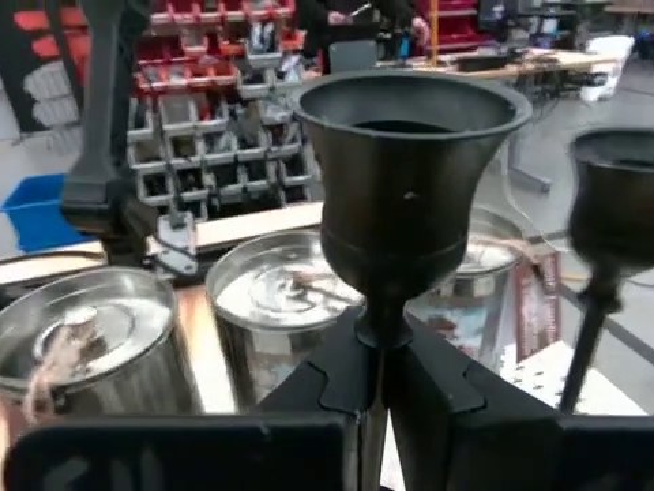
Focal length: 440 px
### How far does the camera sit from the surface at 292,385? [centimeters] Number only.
6.7

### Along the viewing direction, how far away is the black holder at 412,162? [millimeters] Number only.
67

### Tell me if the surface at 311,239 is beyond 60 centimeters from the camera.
No

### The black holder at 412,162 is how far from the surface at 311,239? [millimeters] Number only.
168

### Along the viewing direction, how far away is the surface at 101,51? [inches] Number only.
20.3

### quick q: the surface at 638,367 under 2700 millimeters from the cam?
Yes

